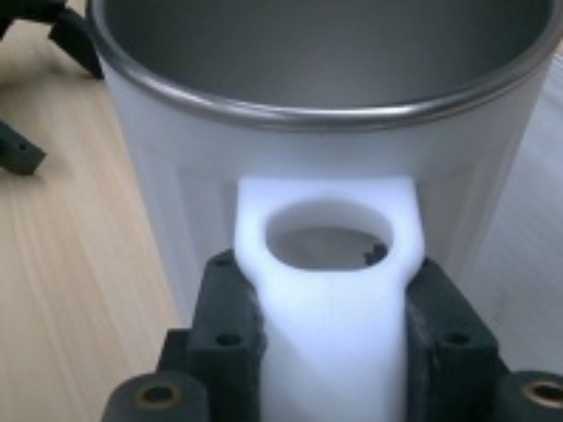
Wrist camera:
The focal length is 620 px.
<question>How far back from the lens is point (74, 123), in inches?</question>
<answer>~13.8 in.</answer>
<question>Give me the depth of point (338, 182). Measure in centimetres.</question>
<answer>~8.7 cm.</answer>
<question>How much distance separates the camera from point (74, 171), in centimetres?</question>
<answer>~32.2 cm.</answer>
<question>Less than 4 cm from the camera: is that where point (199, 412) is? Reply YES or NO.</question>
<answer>NO.</answer>
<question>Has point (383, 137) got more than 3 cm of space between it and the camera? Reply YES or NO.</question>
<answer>YES.</answer>
